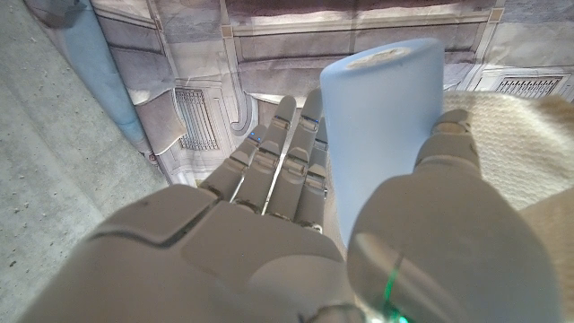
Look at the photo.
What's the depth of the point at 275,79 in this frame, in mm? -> Approximately 539 mm
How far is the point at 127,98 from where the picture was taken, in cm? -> Approximately 55.0 cm
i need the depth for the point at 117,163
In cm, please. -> Approximately 60.3 cm
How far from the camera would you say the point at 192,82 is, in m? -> Approximately 0.561 m
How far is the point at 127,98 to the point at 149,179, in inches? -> Approximately 11.0 in
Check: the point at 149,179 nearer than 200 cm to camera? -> Yes
